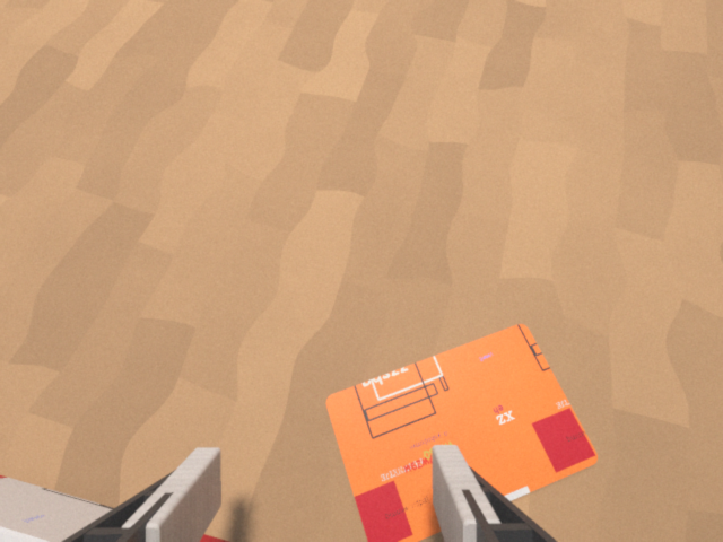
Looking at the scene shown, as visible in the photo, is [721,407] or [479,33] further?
[479,33]

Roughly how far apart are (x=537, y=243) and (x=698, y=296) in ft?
0.221

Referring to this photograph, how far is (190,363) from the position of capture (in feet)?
0.490

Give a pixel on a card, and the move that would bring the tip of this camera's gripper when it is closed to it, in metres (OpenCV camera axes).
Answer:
[465, 409], offset (0.049, -0.006, 0.035)

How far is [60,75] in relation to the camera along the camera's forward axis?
0.215 metres

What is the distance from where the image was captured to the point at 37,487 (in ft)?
0.431

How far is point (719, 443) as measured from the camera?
0.135m

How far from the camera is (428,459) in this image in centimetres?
13.4

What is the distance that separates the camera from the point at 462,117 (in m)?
0.196

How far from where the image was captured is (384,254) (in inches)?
6.55

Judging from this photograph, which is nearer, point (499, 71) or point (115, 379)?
point (115, 379)

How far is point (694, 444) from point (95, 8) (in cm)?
38.3

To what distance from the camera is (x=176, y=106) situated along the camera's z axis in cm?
20.3

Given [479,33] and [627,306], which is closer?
[627,306]

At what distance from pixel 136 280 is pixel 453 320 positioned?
138 millimetres

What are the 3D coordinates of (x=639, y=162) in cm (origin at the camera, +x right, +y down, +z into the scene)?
(13.7, -5.3, 18.3)

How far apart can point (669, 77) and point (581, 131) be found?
0.222ft

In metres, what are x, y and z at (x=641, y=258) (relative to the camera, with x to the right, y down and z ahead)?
(0.122, -0.006, 0.163)
